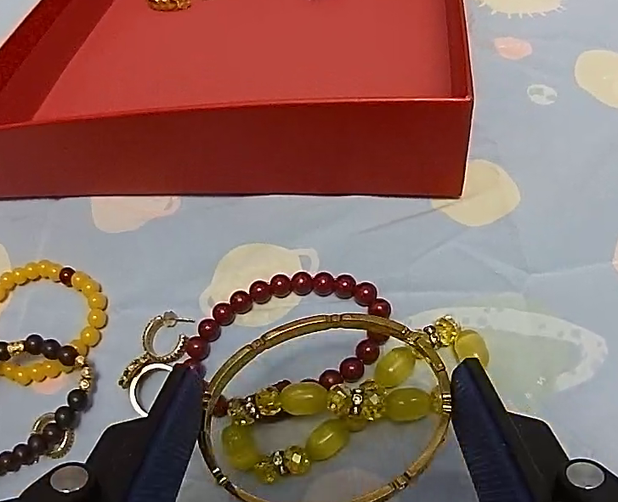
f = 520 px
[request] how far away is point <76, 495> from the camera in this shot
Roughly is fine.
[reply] about 7 cm
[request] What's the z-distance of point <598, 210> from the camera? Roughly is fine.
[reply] about 18 cm
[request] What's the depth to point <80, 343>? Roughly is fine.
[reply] about 19 cm
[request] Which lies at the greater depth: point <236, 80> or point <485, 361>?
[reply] point <236, 80>
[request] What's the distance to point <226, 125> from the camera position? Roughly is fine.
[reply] about 18 cm
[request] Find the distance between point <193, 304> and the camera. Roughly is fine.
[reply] about 19 cm
